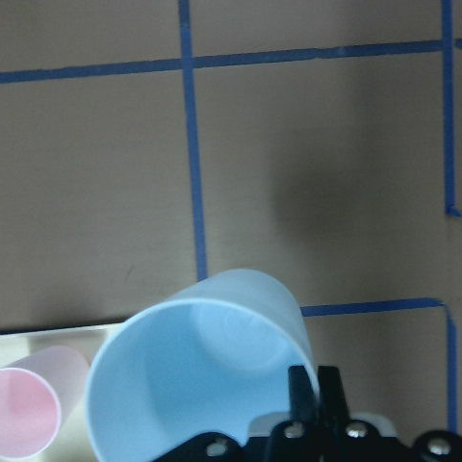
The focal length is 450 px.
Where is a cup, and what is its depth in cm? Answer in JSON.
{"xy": [25, 399], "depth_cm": 40.8}
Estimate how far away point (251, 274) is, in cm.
22.8
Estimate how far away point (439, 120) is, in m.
0.42
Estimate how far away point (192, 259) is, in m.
0.43
